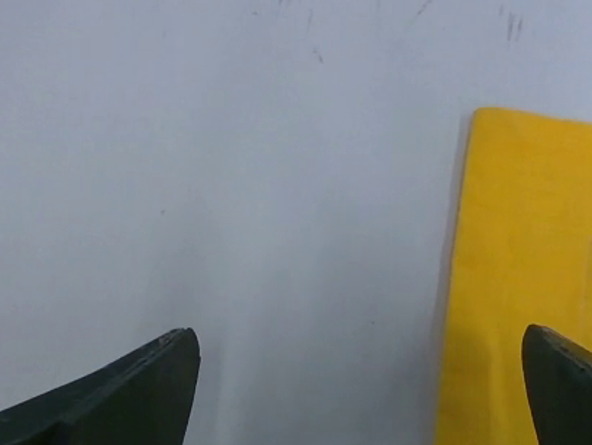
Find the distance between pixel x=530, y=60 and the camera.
about 22.0 cm
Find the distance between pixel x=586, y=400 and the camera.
about 9.9 cm
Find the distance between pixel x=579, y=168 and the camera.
about 19.4 cm
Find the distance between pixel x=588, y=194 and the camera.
about 18.9 cm
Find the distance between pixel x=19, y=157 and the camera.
about 22.8 cm
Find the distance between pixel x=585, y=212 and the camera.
about 18.6 cm
